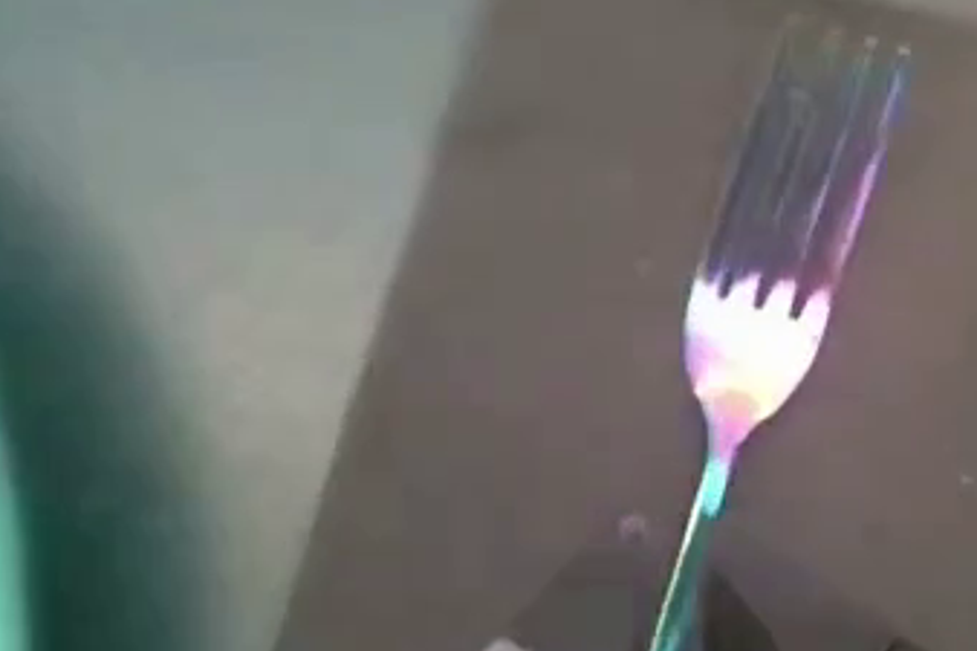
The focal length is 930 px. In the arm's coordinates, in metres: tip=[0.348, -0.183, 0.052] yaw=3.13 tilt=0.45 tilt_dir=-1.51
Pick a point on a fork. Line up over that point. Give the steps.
Fork: at (802, 180)
Where the gripper would land: (655, 545)
Error right in the picture ≈ 0.028 m
Error up in the picture ≈ 0.067 m
Picture right, in the arm's axes = (cos(yaw), sin(yaw)) = (cos(3.13), sin(3.13)) = (-1.000, 0.012)
Picture up, in the arm's axes = (-sin(yaw), cos(yaw)) = (-0.012, -1.000)
Move = error right × picture right + error up × picture up = 0.028 × (-1.000, 0.012) + 0.067 × (-0.012, -1.000) = (-0.029, -0.067) m
Goal = tip + move = (0.348, -0.183) + (-0.029, -0.067) = (0.319, -0.250) m
Length of the move = √((-0.029)² + (-0.067)²) = 0.073 m
Lined up before moving (within 0.02 m)? 0.073 ≥ 0.02, so no
